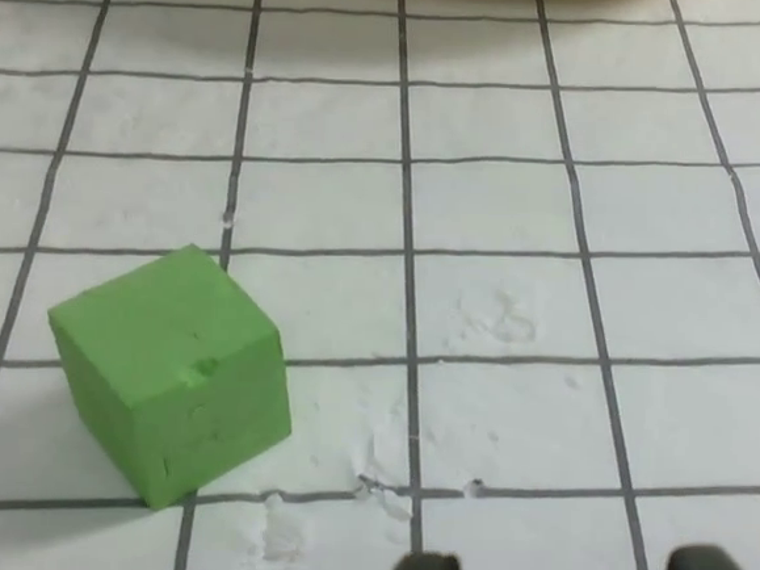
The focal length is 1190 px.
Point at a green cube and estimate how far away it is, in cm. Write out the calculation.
Pixel: (173, 373)
Edges: (130, 271), (226, 472)
Span in the image = √((226 − 130)² + (472 − 271)²) = 223 px
Real span ≈ 4.7 cm
Distance = focal length × real span ÷ span in the image = 1190 × 4.7 ÷ 223 = 25.1 cm
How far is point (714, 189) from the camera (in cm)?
34.2
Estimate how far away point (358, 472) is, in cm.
26.2
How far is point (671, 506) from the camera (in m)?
0.26
